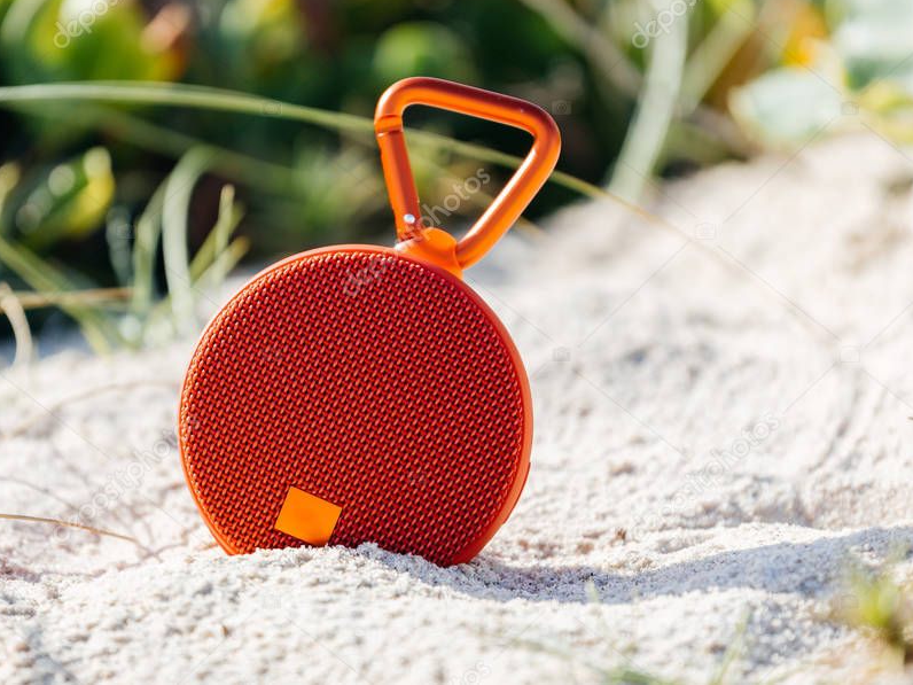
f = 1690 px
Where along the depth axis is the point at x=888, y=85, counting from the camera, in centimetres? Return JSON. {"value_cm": 67.6}
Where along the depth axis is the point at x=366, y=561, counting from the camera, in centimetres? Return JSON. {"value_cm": 44.4}
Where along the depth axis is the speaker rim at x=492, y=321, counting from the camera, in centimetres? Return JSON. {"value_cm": 44.9}
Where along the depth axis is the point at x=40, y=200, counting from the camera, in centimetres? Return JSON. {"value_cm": 73.3}
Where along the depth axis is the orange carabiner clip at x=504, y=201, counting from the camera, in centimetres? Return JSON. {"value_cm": 45.8}
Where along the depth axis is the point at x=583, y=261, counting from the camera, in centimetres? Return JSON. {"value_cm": 80.3}
